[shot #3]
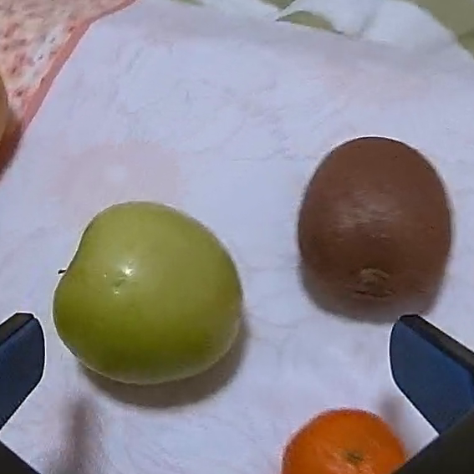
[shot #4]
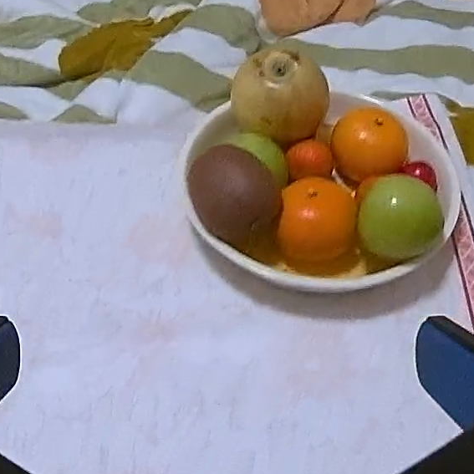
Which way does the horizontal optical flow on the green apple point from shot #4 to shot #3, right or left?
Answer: Left.
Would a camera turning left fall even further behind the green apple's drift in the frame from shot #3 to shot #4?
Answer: Yes.
